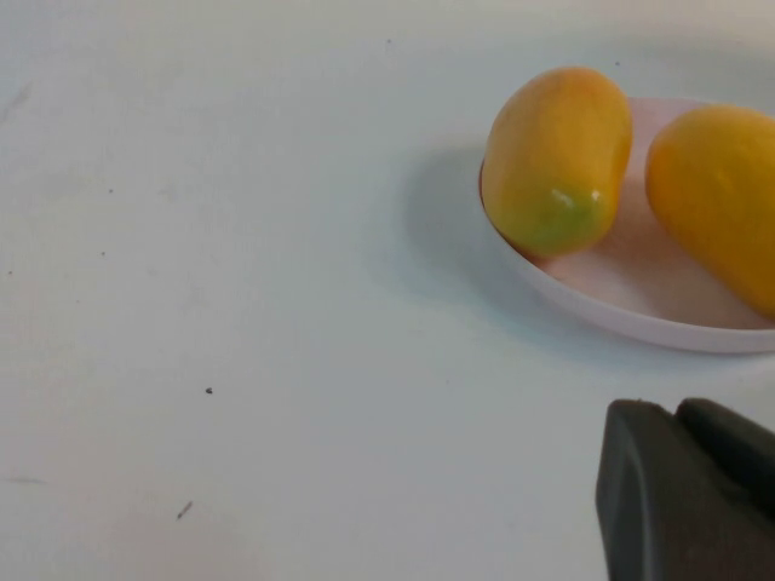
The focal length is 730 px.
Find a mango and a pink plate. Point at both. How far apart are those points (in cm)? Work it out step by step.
Mango: pixel (561, 136), depth ≈ 29.2 cm
Pink plate: pixel (633, 285), depth ≈ 31.8 cm
Offset in the image plane ≈ 7.0 cm
Depth offset = 31.8 − 29.2 = 2.6 cm
Distance = √(offset in the image plane² + depth offset²) = √(7.0² + 2.6²) = 7.5 cm
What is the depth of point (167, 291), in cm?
32.8
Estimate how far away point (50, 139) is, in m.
0.433
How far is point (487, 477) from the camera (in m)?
0.251
